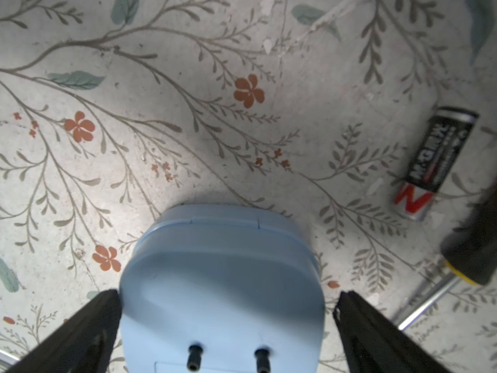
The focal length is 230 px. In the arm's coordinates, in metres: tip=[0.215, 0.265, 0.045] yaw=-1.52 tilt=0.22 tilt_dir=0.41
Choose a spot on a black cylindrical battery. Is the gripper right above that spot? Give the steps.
Black cylindrical battery: at (438, 158)
Spot straight below the gripper: (231, 303)
Offset right in the picture ≈ 0.086 m
Offset up in the picture ≈ 0.054 m
Picture right, in the arm's axes = (cos(yaw), sin(yaw)) = (cos(-1.52), sin(-1.52)) = (0.051, -0.999)
Picture up, in the arm's axes = (-sin(yaw), cos(yaw)) = (0.999, 0.051)
Move = offset right × picture right + offset up × picture up = 0.086 × (0.051, -0.999) + 0.054 × (0.999, 0.051) = (0.058, -0.083) m
New position = tip + move = (0.215, 0.265) + (0.058, -0.083) = (0.273, 0.182) m
Length of the move = √(0.058² + (-0.083)²) = 0.101 m
Lined up (within 0.02 m)? 0.101 ≥ 0.02, so no
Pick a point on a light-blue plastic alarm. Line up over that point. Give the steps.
Light-blue plastic alarm: at (221, 284)
Spot straight below the gripper: (231, 303)
Offset right in the picture ≈ -0.003 m
Offset up in the picture ≈ 0.010 m
Picture right, in the arm's axes = (cos(yaw), sin(yaw)) = (cos(-1.52), sin(-1.52)) = (0.051, -0.999)
Picture up, in the arm's axes = (-sin(yaw), cos(yaw)) = (0.999, 0.051)
Move = offset right × picture right + offset up × picture up = -0.003 × (0.051, -0.999) + 0.010 × (0.999, 0.051) = (0.010, 0.004) m
New position = tip + move = (0.215, 0.265) + (0.010, 0.004) = (0.225, 0.269) m
Length of the move = √(0.010² + 0.004²) = 0.011 m
Lined up already (within 0.02 m)? 0.011 < 0.02, so yes
